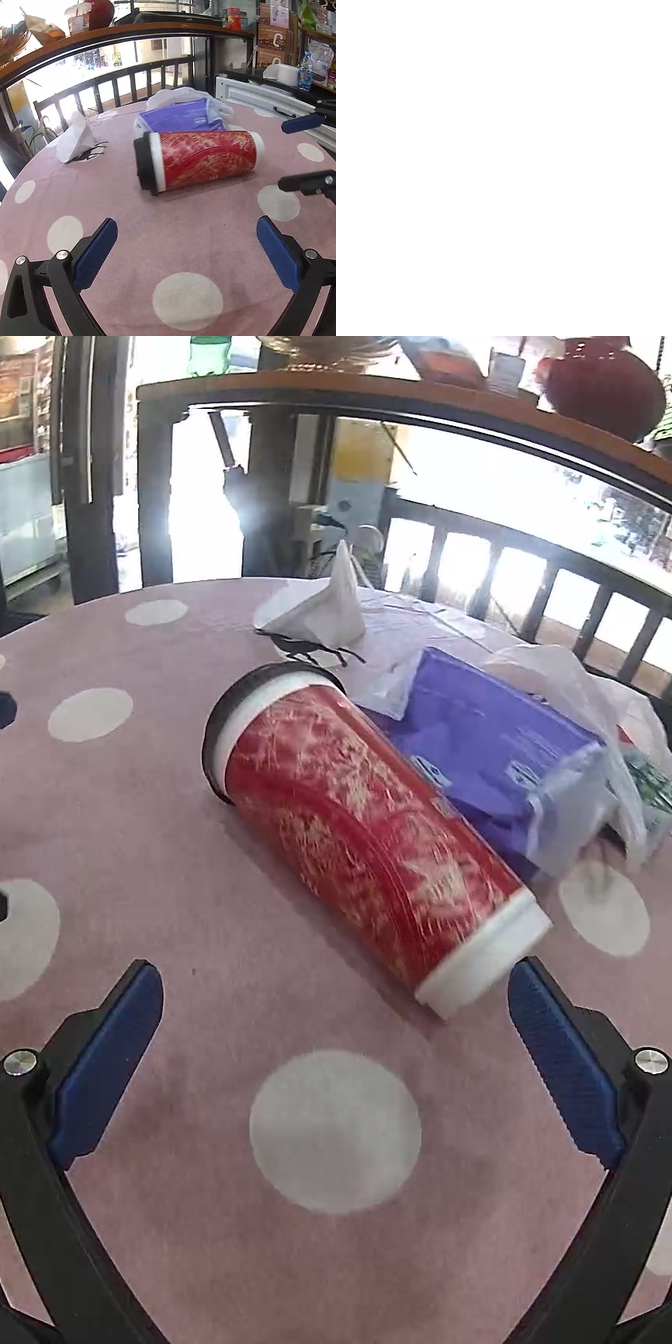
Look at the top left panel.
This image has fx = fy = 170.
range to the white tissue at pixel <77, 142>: 32.5 cm
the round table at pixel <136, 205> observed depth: 24.3 cm
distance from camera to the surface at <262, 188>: 23.6 cm
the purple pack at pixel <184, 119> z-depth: 31.7 cm
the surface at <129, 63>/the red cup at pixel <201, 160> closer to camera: The red cup at pixel <201, 160>
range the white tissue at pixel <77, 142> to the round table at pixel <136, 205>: 19.6 cm
